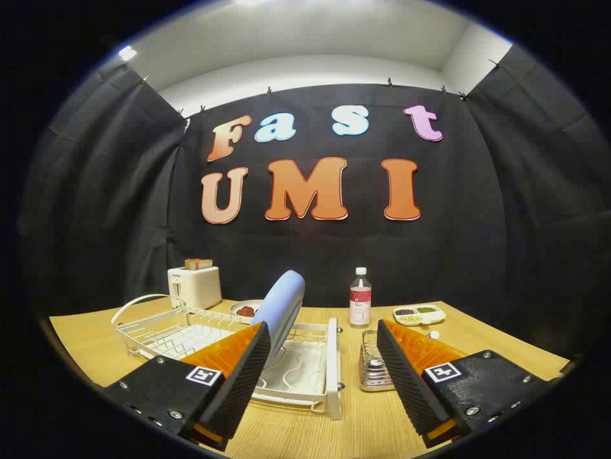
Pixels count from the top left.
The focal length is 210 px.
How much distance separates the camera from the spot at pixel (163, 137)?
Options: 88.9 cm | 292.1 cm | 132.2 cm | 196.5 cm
88.9 cm
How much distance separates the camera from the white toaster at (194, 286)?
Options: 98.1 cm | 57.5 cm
57.5 cm
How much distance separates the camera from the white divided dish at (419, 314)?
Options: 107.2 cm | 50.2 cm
50.2 cm
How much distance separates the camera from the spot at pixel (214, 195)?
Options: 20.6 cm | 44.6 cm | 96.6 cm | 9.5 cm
96.6 cm
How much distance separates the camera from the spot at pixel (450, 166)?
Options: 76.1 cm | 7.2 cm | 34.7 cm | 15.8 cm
76.1 cm
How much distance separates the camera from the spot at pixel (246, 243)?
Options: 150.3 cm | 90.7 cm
90.7 cm
